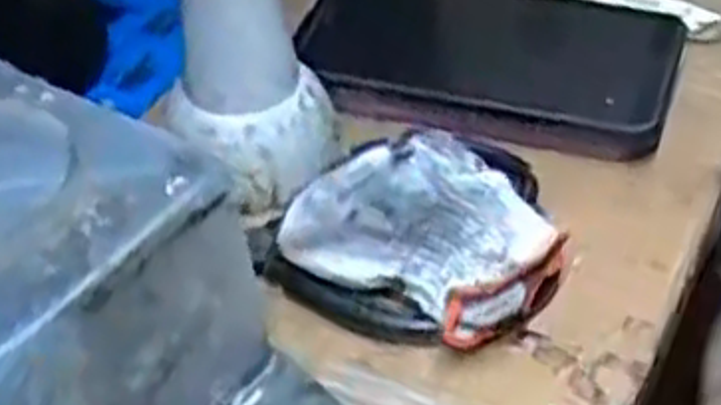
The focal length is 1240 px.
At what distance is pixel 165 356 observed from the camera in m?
0.334

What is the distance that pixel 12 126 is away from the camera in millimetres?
343

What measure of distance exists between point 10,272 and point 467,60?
25.9 cm

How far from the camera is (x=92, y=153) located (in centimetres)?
33.2

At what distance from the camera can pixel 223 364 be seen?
0.357 m

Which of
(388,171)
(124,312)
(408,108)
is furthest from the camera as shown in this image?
(408,108)

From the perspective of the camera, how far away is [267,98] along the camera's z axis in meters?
0.468

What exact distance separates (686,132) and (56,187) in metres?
0.276

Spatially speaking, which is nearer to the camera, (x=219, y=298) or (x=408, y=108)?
(x=219, y=298)

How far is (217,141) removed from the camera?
46.4 cm

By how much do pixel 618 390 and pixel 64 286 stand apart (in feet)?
0.635

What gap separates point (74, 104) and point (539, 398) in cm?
17.4

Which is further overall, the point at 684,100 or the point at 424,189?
the point at 684,100

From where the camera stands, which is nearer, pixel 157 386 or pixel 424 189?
pixel 157 386

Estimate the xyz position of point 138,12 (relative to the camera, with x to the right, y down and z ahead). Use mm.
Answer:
(-109, -94, 630)

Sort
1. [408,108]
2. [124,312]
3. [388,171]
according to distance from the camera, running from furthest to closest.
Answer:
[408,108] > [388,171] > [124,312]

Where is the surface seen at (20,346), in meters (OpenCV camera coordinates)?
(-0.076, 0.032, 0.288)

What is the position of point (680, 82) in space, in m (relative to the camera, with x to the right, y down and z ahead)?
(0.137, -0.052, 0.522)

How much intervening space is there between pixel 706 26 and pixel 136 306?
1.068ft

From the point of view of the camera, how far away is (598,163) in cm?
49.6

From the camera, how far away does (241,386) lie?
36.5 cm

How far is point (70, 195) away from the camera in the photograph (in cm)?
32.2
